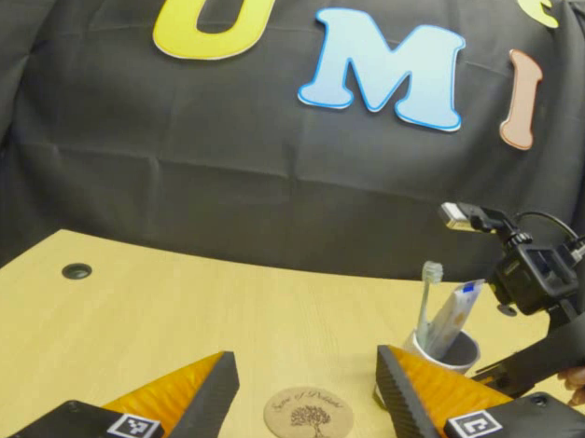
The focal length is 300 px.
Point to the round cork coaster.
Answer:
(309, 415)

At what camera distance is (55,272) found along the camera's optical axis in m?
0.45

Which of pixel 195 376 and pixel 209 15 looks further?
pixel 209 15

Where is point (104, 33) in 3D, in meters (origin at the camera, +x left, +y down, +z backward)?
(0.553, -0.603, -0.563)

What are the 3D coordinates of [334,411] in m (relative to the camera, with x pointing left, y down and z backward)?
(-0.047, 0.263, -0.287)

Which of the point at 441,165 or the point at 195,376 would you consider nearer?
the point at 195,376

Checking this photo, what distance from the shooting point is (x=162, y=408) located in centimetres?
8.2

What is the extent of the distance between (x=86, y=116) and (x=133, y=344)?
69.0 cm

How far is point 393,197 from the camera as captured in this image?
742mm

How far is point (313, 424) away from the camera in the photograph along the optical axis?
0.26 meters

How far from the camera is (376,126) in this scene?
0.69 m

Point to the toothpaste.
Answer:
(453, 314)

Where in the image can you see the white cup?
(454, 357)

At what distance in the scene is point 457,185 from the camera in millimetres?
735

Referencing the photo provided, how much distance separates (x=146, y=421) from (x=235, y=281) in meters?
0.54

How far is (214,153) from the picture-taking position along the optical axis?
27.49 inches

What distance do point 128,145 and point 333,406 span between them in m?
0.78

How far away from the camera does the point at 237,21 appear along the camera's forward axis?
60.4 centimetres

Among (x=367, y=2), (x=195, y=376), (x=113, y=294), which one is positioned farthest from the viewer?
(x=367, y=2)

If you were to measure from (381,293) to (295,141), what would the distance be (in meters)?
0.46
